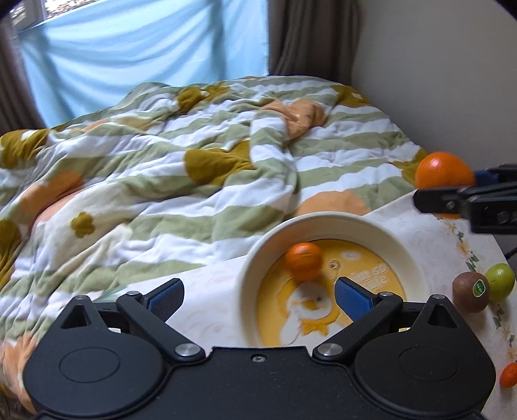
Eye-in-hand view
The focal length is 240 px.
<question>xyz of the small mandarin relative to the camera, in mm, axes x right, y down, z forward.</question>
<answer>(41, 36, 216)</answer>
